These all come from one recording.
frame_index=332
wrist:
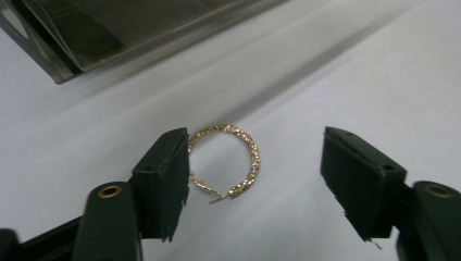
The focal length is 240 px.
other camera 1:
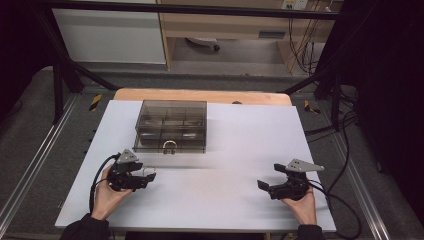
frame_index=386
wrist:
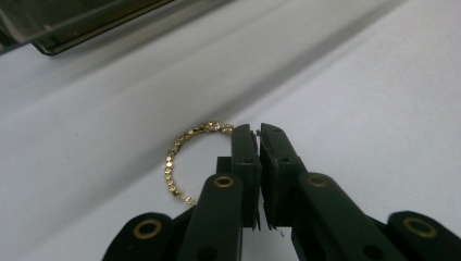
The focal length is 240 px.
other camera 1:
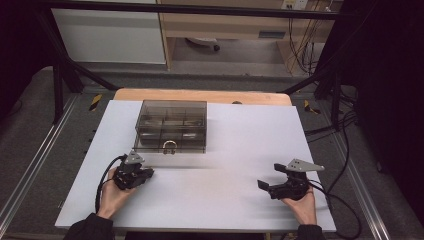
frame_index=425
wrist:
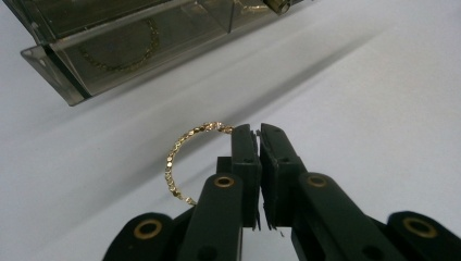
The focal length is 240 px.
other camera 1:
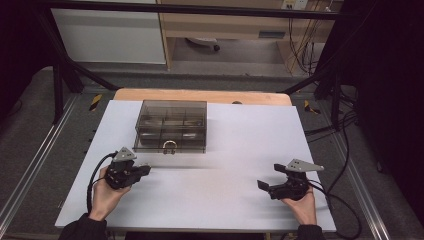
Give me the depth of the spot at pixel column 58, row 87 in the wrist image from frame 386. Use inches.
5.1 inches, roughly.
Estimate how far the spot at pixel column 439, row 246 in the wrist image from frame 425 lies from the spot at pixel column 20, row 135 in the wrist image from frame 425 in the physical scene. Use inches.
8.5 inches
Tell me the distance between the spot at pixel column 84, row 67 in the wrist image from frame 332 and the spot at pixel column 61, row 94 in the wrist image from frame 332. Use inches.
I get 3.9 inches.
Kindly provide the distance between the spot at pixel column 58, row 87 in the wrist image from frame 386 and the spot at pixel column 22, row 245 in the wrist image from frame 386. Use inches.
About 3.1 inches.
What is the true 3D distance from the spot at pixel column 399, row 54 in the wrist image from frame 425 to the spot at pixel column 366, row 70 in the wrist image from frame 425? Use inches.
~1.9 inches
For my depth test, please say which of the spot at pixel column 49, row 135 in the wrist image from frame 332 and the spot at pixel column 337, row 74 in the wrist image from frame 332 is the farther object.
The spot at pixel column 337, row 74 in the wrist image from frame 332 sits farther back.
